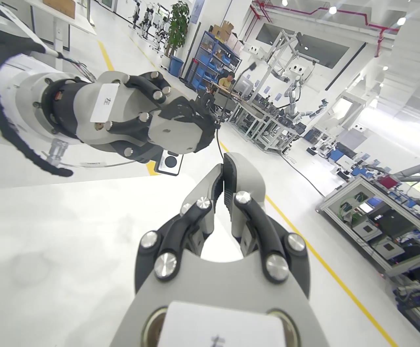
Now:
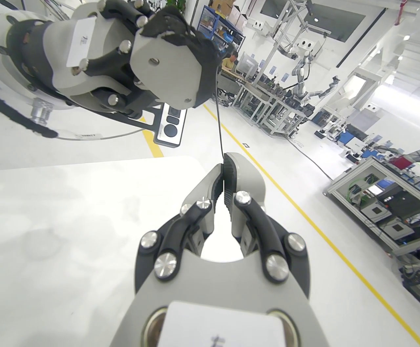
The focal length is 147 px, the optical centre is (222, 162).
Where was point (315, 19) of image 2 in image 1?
[305, 48]
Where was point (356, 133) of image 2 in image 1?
[346, 151]
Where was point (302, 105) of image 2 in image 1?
[294, 123]
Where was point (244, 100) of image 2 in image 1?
[240, 116]
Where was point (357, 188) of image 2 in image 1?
[348, 206]
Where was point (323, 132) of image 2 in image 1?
[314, 149]
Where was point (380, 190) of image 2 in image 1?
[370, 208]
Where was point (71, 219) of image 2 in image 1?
[63, 241]
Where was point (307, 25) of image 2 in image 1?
[297, 53]
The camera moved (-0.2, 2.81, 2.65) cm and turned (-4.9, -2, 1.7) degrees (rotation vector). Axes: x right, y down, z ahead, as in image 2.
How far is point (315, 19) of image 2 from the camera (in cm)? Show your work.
In image 1: (305, 48)
Lens distortion: small
Without the rotation = (305, 48) rotated by (4.9, 2, -1.7) degrees = (315, 21)
Shift in y = 21 − 19 = 2 px, too small to triangulate
Depth ≈ 449.5 cm
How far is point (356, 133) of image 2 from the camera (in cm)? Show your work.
In image 1: (346, 151)
Lens distortion: small
Without the rotation = (346, 151) rotated by (4.9, 2, -1.7) degrees = (356, 134)
Shift in y = 134 − 133 = 1 px, too small to triangulate
Depth ≈ 530.6 cm
